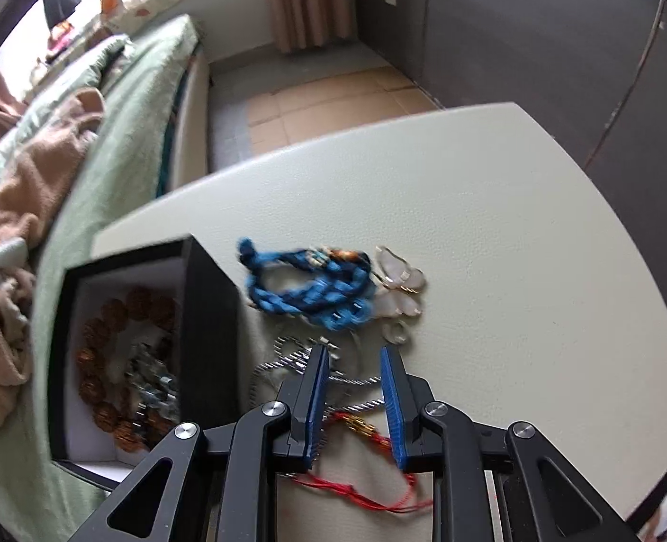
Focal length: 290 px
Find the distance between the butterfly pendant and the camera.
~154 millimetres
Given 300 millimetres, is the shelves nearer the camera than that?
I'd need a view that shows the shelves, and this one doesn't.
Is a black box in the frame?
Yes
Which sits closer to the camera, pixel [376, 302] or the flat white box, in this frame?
No flat white box in view, so I can't say.
